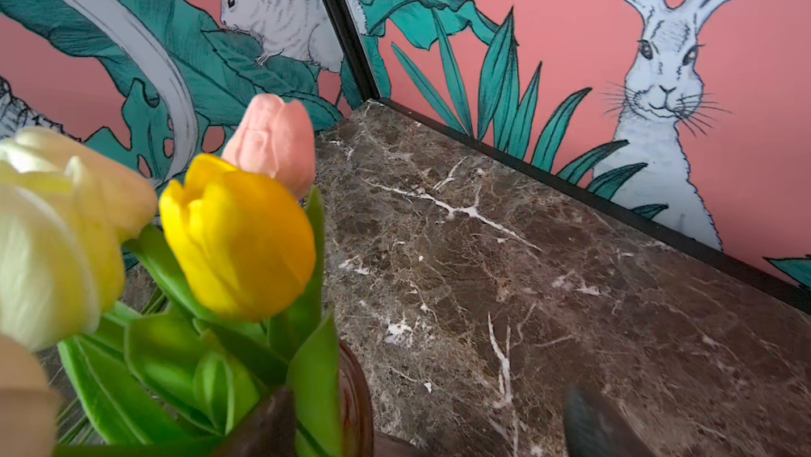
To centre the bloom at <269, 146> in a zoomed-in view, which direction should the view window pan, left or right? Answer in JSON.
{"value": "left"}
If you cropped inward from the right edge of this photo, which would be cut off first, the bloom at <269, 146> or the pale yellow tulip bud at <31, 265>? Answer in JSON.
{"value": "the bloom"}
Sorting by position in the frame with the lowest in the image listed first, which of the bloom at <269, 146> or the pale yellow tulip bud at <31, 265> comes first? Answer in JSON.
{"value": "the pale yellow tulip bud"}
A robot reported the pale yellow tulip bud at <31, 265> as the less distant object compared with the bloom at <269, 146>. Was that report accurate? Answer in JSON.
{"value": "yes"}
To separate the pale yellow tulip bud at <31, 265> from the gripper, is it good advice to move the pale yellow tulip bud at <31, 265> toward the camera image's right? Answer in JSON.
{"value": "no"}
